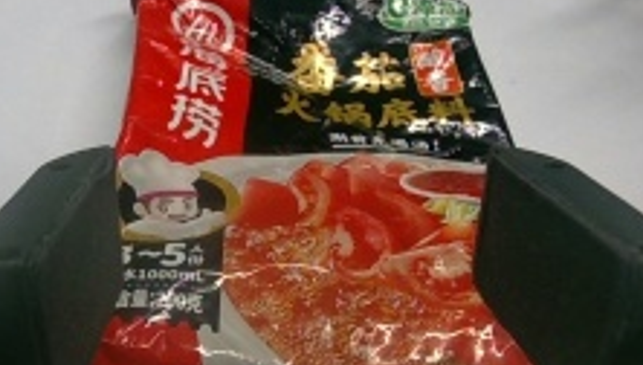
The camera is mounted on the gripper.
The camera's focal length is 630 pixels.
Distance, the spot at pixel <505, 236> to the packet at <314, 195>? 9.3 centimetres
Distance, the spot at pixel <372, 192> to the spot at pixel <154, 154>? 6.8 centimetres
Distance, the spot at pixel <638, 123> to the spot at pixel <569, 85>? 3.6 centimetres
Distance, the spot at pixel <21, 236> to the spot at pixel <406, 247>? 12.0 centimetres
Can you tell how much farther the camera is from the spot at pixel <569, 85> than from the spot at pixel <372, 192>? 12.6 centimetres
